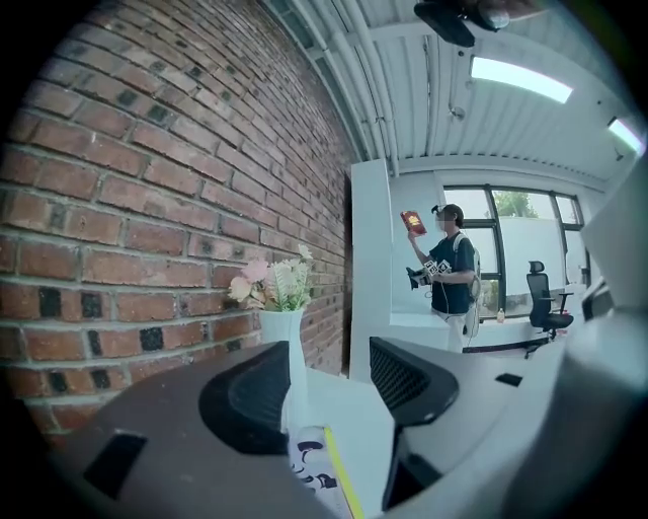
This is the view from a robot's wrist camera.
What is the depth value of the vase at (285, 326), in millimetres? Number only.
222

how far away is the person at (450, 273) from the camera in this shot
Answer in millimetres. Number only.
941

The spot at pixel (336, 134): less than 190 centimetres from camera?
Yep

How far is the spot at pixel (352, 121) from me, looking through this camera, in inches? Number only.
46.9

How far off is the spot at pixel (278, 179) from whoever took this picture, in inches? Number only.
18.2

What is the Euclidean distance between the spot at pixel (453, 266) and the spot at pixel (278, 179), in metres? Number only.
1.236

